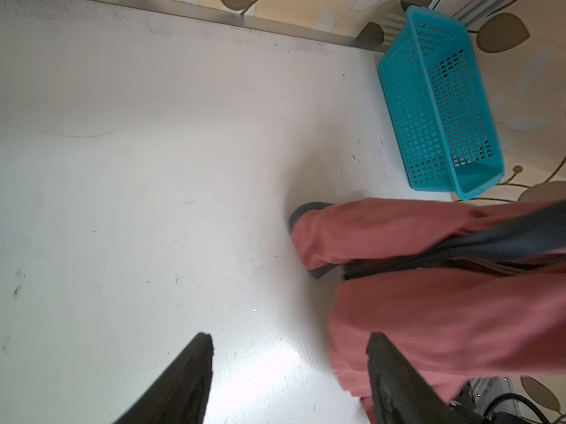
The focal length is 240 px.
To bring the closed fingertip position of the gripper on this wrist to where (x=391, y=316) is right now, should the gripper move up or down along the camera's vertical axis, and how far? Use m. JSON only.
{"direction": "down", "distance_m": 0.048}

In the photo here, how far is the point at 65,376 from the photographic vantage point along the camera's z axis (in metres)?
0.227

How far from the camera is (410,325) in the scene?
0.724 feet

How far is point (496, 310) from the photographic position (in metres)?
0.182

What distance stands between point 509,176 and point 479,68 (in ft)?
0.820

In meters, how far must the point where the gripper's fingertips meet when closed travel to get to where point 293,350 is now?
0.276

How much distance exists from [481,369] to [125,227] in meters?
0.361

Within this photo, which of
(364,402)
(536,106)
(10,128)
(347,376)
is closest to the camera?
(10,128)

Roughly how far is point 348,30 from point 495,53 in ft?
1.149

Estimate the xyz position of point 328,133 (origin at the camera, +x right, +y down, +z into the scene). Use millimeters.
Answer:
(83, -132, 422)

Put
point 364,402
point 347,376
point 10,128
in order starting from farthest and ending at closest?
point 364,402
point 347,376
point 10,128

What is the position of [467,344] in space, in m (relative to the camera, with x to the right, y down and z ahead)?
(0.157, 0.105, 0.195)

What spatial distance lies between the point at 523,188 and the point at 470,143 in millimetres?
147

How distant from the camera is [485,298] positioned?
0.188 meters

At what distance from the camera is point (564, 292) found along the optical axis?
0.162 metres

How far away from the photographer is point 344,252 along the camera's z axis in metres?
0.289

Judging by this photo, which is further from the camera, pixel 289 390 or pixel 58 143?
pixel 289 390

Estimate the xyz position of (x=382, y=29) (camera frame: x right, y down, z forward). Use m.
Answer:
(0.225, -0.381, 0.519)

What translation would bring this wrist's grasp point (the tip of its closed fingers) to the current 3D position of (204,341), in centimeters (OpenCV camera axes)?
(-3.1, -0.6, -0.7)

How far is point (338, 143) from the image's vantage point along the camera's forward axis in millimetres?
430

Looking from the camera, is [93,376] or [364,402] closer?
[93,376]

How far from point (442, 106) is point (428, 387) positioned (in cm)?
72.0

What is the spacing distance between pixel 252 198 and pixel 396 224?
188 millimetres

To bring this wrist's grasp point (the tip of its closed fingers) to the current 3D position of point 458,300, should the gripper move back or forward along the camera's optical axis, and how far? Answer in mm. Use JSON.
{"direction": "forward", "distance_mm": 107}

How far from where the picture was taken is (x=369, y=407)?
36.5cm

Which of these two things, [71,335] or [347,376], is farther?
[347,376]

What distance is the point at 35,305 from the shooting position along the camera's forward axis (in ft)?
0.733
